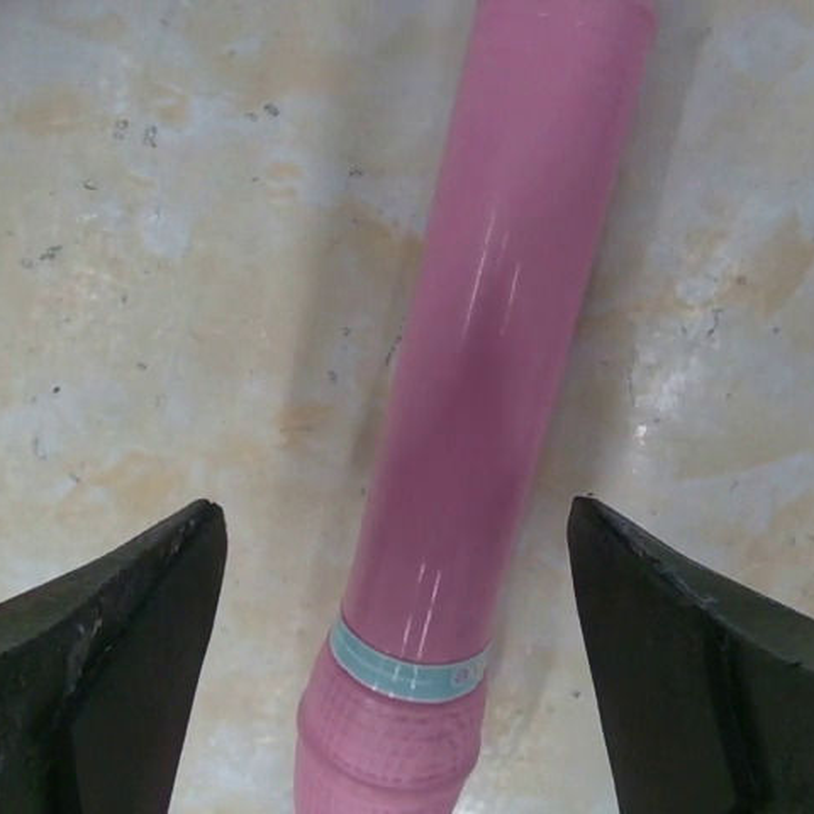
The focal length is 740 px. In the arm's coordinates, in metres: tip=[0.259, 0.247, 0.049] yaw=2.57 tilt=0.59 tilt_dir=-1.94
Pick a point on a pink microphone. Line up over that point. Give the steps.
Pink microphone: pixel (392, 702)
Where the gripper would land: (396, 513)
Error right in the image ≈ 0.000 m
Error up in the image ≈ -0.042 m
Image right, in the arm's axes = (cos(yaw), sin(yaw)) = (cos(2.57), sin(2.57)) = (-0.841, 0.541)
Image up, in the arm's axes = (-sin(yaw), cos(yaw)) = (-0.541, -0.841)
Move = error right × image right + error up × image up = 0.000 × (-0.841, 0.541) + (-0.042) × (-0.541, -0.841) = (0.023, 0.035) m
New position = tip + move = (0.259, 0.247) + (0.023, 0.035) = (0.282, 0.282) m
Distance to move = √(0.023² + 0.035²) = 0.042 m
Lined up already (within 0.02 m)? 0.042 ≥ 0.02, so no
